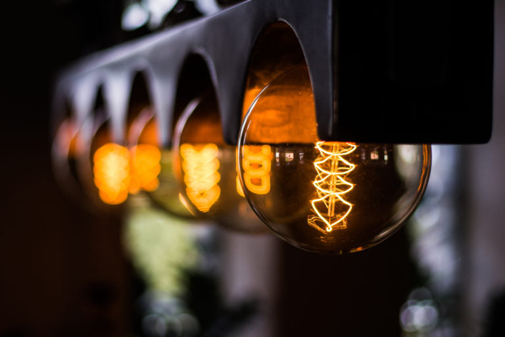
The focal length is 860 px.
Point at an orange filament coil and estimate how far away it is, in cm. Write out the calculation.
Position in the image: (331, 186)
Edge pixels: (327, 232), (335, 141)
Size in pixels = √((335 - 327)² + (232 - 141)²) = 91 px
Real size ≈ 4.4 cm
Distance from the camera = focal length · real size / size in pixels = 860 · 4.4 / 91 = 41.6 cm
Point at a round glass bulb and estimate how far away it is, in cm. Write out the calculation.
Position in the image: (323, 174)
Edge pixels: (242, 125), (402, 222)
Size in pixels = √((402 - 242)² + (222 - 125)²) = 187 px
Real size ≈ 9.3 cm
Distance from the camera = focal length · real size / size in pixels = 860 · 9.3 / 187 = 42.8 cm
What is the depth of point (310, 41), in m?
0.409
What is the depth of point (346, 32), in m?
0.393
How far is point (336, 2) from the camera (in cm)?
39.3
